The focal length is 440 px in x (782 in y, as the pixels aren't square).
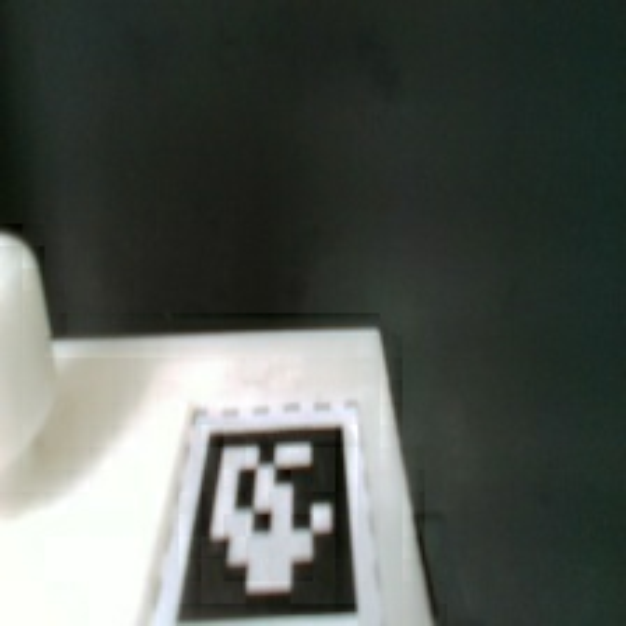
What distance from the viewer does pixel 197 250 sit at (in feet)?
0.427

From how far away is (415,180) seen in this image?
0.128 meters

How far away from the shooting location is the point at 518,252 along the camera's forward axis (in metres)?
0.136

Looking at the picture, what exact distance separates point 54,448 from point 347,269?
0.081 meters

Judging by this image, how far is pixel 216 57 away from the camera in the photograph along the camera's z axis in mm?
118

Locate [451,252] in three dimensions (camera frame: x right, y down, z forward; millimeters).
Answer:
(41, -9, 134)

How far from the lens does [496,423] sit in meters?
0.150

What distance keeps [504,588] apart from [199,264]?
131 millimetres

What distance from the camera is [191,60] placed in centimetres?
11.7

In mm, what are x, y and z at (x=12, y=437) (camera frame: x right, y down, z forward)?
(-48, 12, 70)

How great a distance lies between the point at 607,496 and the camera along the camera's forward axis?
0.160 meters

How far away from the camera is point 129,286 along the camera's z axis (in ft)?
0.432

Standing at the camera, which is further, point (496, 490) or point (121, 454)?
point (496, 490)

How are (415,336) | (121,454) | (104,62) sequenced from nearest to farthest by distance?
(121,454) < (104,62) < (415,336)

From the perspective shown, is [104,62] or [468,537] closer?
[104,62]

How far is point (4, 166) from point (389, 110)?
4.20 inches

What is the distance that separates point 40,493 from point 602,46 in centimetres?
14.6

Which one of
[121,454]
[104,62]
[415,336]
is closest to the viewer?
[121,454]

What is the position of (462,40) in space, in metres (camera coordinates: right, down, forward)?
(0.039, -0.041, 0.120)

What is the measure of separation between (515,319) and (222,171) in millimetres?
95

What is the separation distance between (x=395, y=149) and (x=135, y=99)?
0.235ft

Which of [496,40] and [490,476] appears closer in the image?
[496,40]

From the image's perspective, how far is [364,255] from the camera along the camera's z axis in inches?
5.24
